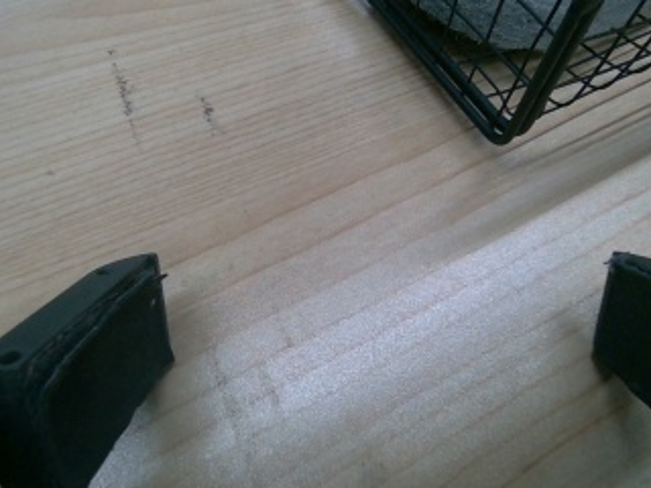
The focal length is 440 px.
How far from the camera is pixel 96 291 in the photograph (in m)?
0.07

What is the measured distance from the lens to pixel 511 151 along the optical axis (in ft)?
0.40

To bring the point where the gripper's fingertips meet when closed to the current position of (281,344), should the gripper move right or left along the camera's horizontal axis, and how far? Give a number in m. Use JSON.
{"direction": "left", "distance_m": 0.022}

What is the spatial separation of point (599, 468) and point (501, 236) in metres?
0.05

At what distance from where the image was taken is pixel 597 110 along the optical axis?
0.13 m

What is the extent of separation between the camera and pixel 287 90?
0.13 meters

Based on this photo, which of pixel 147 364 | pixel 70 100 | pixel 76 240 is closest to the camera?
pixel 147 364

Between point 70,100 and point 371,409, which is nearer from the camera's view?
point 371,409

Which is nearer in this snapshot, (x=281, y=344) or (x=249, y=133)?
(x=281, y=344)

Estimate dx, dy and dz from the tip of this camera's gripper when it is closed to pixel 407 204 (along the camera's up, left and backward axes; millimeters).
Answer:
(17, -9, -1)

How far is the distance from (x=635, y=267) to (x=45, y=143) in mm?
144

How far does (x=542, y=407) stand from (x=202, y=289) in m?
0.08

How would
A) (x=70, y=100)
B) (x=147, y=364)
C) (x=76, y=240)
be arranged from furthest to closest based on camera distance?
(x=70, y=100)
(x=76, y=240)
(x=147, y=364)

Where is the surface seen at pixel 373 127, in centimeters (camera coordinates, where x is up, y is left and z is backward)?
(3.3, -1.4, -12.5)

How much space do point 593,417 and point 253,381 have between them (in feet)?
0.24

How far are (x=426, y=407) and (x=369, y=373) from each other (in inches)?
0.54

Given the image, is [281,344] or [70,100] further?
[70,100]

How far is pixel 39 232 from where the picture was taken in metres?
0.11

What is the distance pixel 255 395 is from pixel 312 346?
0.02 metres

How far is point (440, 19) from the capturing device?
136mm

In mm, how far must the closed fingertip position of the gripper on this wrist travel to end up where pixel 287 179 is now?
33

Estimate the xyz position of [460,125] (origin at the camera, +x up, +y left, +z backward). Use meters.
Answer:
(0.034, -0.039, -0.126)

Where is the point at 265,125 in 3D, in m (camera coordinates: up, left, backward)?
(0.034, 0.017, -0.126)

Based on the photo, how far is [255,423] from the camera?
90 millimetres

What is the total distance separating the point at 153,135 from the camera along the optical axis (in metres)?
0.12

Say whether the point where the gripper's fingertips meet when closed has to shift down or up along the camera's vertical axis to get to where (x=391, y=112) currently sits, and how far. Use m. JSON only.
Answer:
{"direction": "up", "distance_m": 0.045}

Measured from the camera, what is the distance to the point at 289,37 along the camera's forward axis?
5.58 inches
